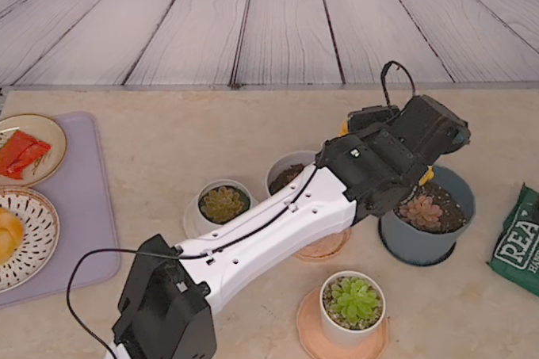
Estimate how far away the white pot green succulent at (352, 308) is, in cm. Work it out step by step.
Physical size ~ 9.3 cm
Opposite edges: (319, 308), (385, 308)
Size in pixels = 385 - 319 = 66 px
Focal length ~ 600 px
Depth = focal length * physical size / size in pixels = 600 * 9.3 / 66 = 84.5 cm
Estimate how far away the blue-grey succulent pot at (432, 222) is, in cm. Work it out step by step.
Physical size ~ 16.9 cm
Opposite edges: (393, 260), (470, 183)
Size in pixels = sqrt((470 - 393)**2 + (260 - 183)**2) = 109 px
Depth = focal length * physical size / size in pixels = 600 * 16.9 / 109 = 93.0 cm
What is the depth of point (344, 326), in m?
0.819
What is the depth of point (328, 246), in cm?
99.4
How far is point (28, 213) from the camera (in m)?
1.028
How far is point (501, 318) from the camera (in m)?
0.922
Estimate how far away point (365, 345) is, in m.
0.887
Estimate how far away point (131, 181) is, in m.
1.091
